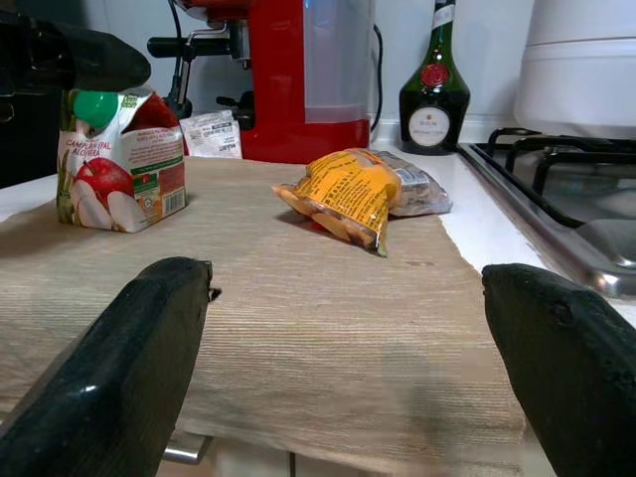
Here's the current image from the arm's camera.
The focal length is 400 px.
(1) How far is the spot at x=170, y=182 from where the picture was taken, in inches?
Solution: 12.4 inches
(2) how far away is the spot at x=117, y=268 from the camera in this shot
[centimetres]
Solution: 22.6 centimetres
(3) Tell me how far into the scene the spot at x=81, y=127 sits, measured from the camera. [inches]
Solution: 10.7 inches
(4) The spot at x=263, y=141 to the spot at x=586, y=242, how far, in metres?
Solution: 0.377 metres
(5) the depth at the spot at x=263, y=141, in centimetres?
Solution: 51.4 centimetres
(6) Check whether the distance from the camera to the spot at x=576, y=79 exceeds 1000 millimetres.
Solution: No
